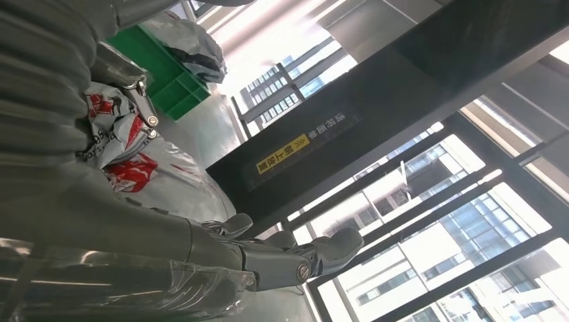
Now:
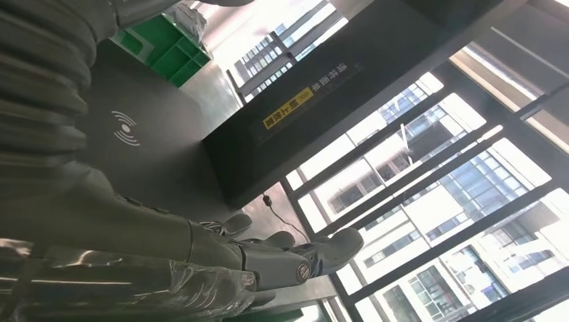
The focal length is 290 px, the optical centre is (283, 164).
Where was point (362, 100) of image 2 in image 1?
[359, 153]
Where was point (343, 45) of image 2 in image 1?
[342, 95]
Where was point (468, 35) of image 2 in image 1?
[472, 93]
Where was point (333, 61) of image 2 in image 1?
[331, 110]
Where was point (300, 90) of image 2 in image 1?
[296, 136]
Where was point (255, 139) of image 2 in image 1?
[247, 184]
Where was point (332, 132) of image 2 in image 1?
[328, 183]
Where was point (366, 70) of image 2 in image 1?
[364, 122]
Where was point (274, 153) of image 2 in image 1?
[264, 201]
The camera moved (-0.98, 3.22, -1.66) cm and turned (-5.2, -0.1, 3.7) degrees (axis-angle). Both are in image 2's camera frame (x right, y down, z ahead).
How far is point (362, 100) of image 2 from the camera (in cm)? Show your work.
In image 1: (359, 153)
Lens distortion: small
Corrected for the turn = (359, 153) rotated by (5.2, 0.1, -3.7) degrees = (358, 122)
Disparity in y = 122 − 100 = 22 px
Pixels from centre = 122 − 164 = -42 px
Depth = (focal length × move down − pixels from centre × move ahead) / disparity = (290 × 3.22 − (-42) × (-1.66)) / 22 = (933.8 − 69.72) / 22 = 864.08 / 22 = 39.3 cm
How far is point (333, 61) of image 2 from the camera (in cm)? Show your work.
In image 1: (331, 110)
Lens distortion: small
Corrected for the turn = (331, 110) rotated by (5.2, 0.1, -3.7) degrees = (328, 79)
Disparity in y = 79 − 61 = 18 px
Pixels from centre = 79 − 164 = -85 px
Depth = (focal length × move down − pixels from centre × move ahead) / disparity = (290 × 3.22 − (-85) × (-1.66)) / 18 = (933.8 − 141.1) / 18 = 792.7 / 18 = 44.0 cm
